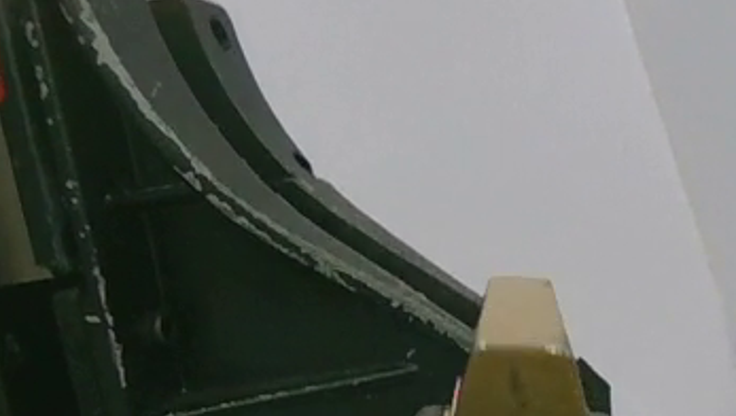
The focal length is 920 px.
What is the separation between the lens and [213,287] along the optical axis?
16.0cm

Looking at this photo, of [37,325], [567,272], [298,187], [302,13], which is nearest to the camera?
[37,325]

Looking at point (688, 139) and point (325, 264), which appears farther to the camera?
point (688, 139)

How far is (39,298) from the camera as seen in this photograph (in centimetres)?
15.4

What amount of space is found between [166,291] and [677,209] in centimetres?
80.7

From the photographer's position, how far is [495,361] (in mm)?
106

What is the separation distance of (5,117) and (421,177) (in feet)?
2.10

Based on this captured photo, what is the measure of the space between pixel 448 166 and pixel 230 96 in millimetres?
616

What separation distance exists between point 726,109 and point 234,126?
69.6 cm

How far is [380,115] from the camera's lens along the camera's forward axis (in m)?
0.77

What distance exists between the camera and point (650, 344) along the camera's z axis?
0.89 meters

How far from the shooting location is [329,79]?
2.460 feet

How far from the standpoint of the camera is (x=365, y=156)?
2.505ft

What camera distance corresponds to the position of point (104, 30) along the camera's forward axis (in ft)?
0.52

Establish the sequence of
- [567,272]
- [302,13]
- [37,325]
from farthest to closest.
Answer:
[567,272] → [302,13] → [37,325]

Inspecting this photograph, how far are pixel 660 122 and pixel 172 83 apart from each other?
30.49 inches

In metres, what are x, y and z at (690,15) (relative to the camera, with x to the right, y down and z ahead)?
(0.277, -0.166, 0.780)

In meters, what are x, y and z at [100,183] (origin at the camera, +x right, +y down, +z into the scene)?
(-0.041, -0.003, 0.156)

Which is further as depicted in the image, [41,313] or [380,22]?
[380,22]

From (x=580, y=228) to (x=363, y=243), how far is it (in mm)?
705

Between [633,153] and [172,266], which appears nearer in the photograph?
[172,266]

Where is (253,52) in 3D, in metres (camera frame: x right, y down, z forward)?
(-0.080, -0.113, 0.726)

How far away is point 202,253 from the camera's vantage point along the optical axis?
0.16 metres
